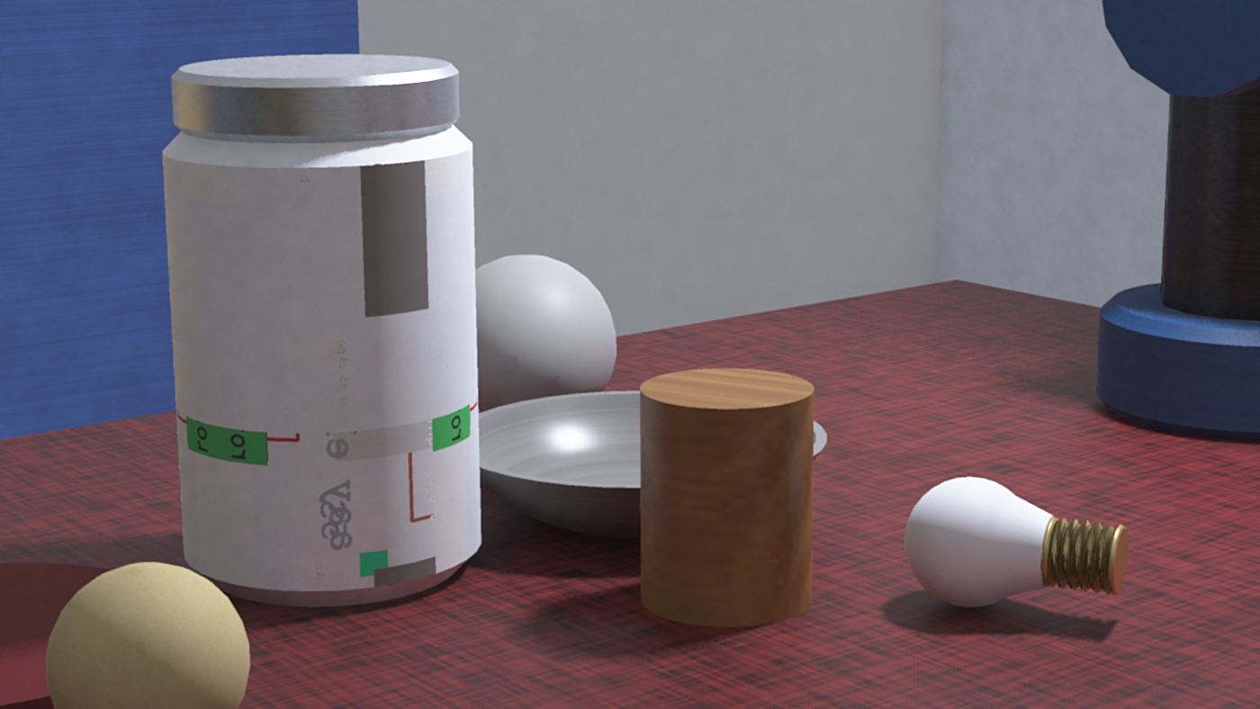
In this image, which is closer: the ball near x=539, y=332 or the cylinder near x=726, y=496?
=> cylinder
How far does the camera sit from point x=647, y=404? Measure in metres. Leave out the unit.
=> 0.512
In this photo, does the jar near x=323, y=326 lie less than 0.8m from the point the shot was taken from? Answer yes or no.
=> Yes.
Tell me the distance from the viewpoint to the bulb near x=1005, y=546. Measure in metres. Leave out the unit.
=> 0.508
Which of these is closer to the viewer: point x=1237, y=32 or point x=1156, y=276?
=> point x=1237, y=32
